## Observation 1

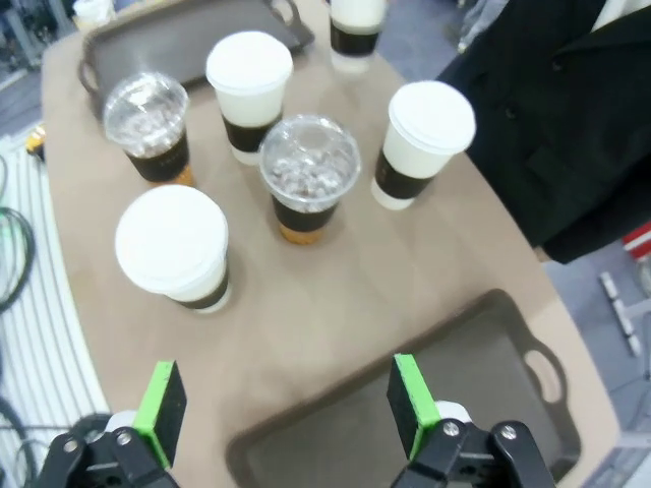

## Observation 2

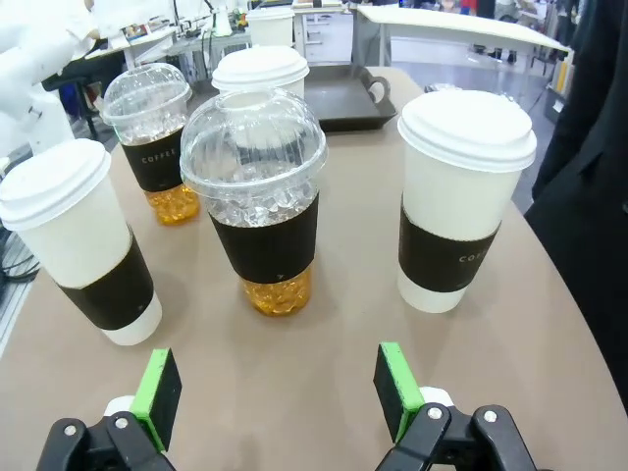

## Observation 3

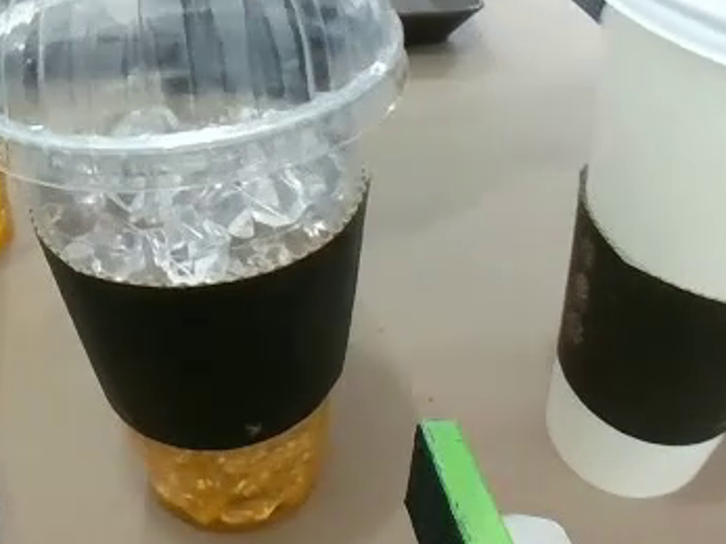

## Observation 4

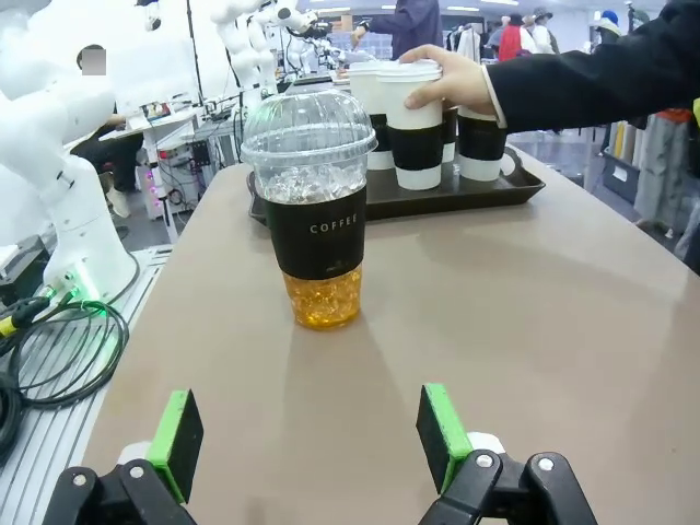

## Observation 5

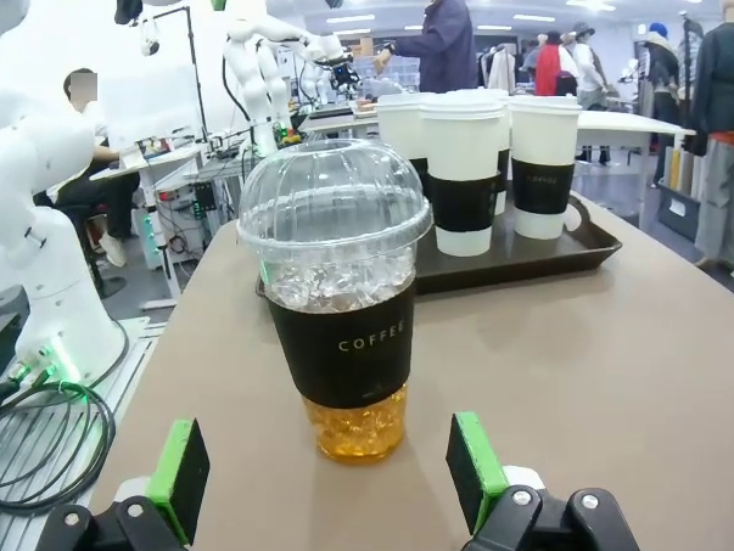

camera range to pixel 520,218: 20.4 inches
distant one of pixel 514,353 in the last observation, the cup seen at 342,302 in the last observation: pixel 514,353 in the last observation
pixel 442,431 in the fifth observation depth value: 10.5 inches
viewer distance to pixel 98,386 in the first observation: 19.2 inches
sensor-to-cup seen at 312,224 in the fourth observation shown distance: 10.0 inches
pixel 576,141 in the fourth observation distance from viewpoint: 164.8 inches
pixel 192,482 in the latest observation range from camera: 4.7 inches
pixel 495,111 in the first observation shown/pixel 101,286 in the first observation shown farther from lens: pixel 495,111 in the first observation shown
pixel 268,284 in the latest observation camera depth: 7.8 inches
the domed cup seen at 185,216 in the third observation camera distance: 5.0 inches
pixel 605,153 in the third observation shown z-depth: 7.1 inches
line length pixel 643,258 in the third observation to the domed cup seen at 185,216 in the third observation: 4.4 inches
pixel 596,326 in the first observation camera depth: 59.1 inches
